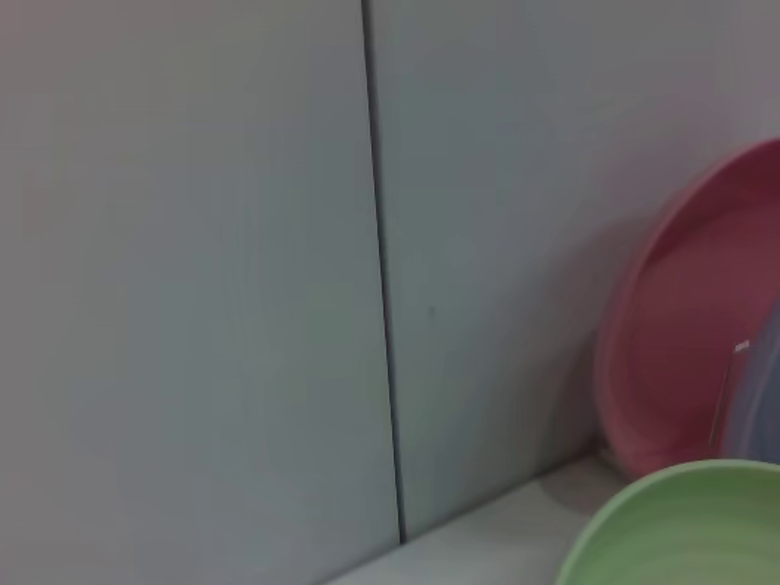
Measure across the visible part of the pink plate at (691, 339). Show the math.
Actual size ≈ 16.8 cm
Edge pixels: (626, 470), (758, 143)
Apparent size = √((758 - 626)² + (470 - 143)²) = 353 px
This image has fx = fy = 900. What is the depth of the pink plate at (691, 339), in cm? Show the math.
Distance = focal length × actual size / apparent size = 900 × 16.8 / 353 = 42.8 cm
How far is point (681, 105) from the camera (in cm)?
46.1
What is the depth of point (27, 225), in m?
0.323
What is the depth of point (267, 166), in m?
0.360
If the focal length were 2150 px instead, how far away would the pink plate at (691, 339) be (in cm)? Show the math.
Distance = focal length × actual size / apparent size = 2150 × 16.8 / 353 = 102.3 cm
